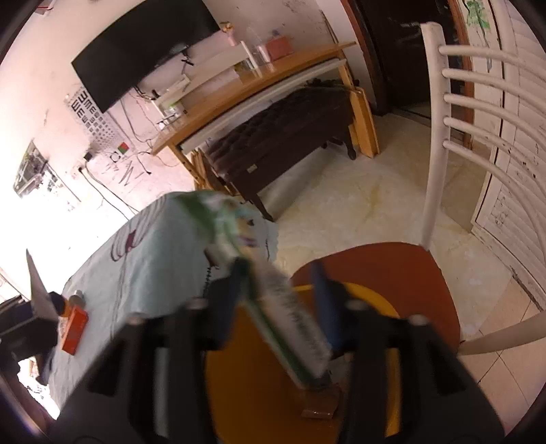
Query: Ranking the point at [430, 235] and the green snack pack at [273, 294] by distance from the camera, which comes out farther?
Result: point at [430, 235]
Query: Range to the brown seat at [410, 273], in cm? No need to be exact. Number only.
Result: 36
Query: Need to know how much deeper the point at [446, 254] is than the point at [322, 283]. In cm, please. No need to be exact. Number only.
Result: 57
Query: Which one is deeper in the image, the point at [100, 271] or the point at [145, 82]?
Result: point at [145, 82]
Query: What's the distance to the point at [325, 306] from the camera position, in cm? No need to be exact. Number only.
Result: 8
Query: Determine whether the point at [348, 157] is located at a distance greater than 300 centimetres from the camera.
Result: no
